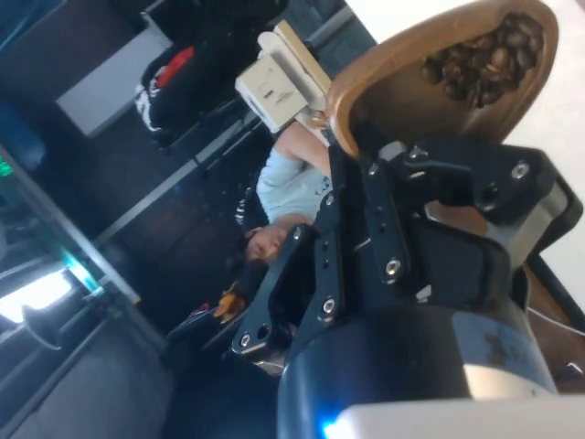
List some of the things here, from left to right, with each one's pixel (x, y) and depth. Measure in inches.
fluorescent light: [47, 290]; 153.9 in
white box: [265, 87]; 49.8 in

